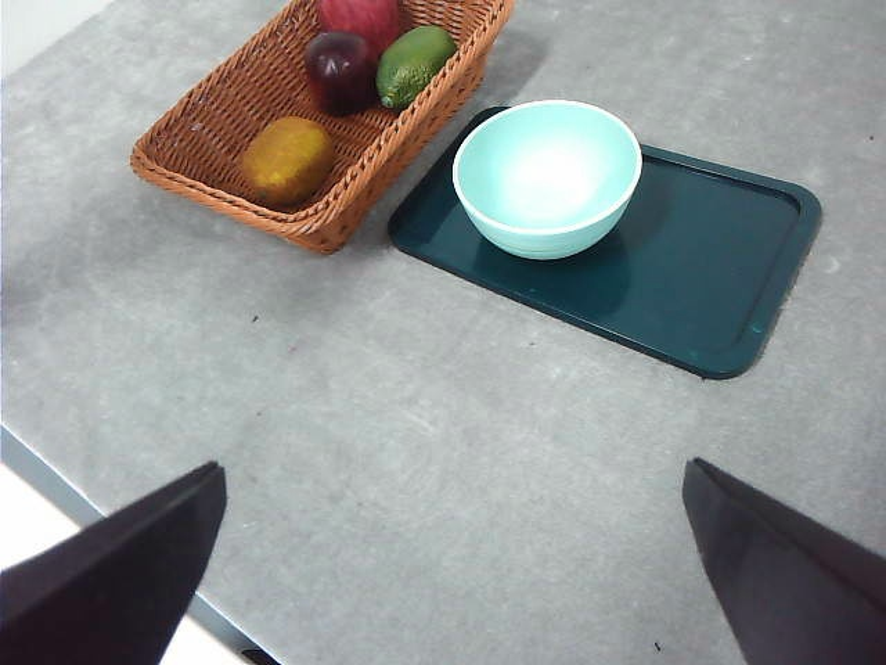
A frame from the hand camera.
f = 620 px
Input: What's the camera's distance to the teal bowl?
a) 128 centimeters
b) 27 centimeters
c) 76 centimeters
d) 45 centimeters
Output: d
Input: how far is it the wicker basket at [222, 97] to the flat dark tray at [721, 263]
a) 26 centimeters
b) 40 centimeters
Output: b
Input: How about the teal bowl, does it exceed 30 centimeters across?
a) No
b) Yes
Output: a
